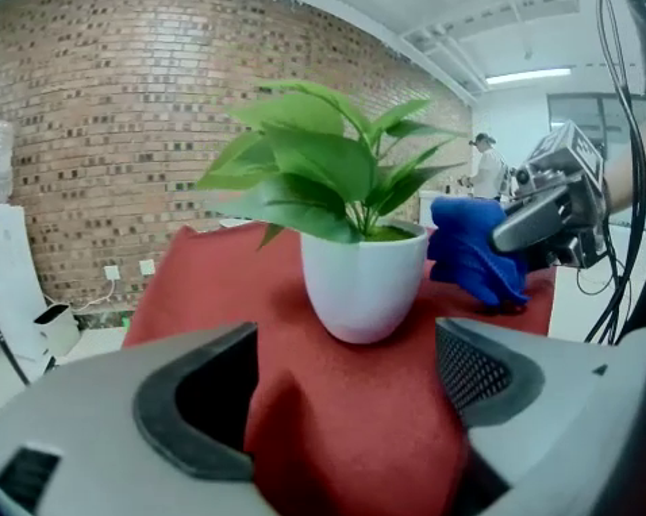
Query: How much more depth does pixel <504, 149> have than pixel <399, 72>? (Unit: metres) A rough figure will do. Leave out the unit.
Result: 0.9
Query: How much more depth does pixel <480, 83> have than pixel <456, 52>? (Unit: metres) A rough figure will do. Leave out the unit.
Result: 0.5
Query: How much more depth does pixel <377, 77> have than pixel <225, 120>? (Unit: metres) A rough figure will do. Leave out the unit.
Result: 0.5
Query: What's the depth of pixel <204, 83> in this frame? (Unit: metres) A rough figure will do. Leave out the unit.
Result: 1.0
